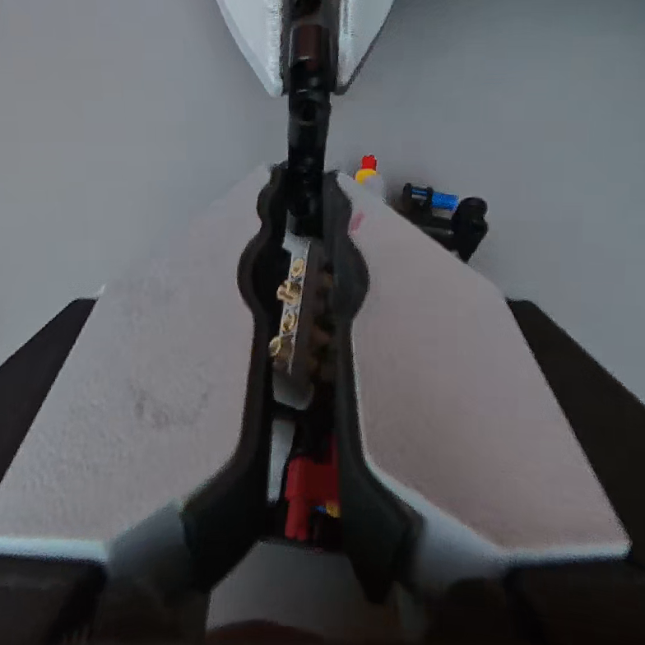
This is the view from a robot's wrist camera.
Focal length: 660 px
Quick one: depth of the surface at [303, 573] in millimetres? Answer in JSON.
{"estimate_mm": 170}
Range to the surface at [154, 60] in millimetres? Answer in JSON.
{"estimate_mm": 231}
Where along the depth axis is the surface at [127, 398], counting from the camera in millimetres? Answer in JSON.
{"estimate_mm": 81}
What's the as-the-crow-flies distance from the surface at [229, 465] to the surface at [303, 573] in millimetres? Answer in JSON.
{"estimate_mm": 106}
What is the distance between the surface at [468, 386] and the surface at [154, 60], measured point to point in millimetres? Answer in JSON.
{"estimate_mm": 197}
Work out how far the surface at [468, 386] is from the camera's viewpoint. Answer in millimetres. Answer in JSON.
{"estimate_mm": 84}
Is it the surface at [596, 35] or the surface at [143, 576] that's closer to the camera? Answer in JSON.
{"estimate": "surface at [143, 576]"}
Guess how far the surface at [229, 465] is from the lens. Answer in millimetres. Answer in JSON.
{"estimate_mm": 74}
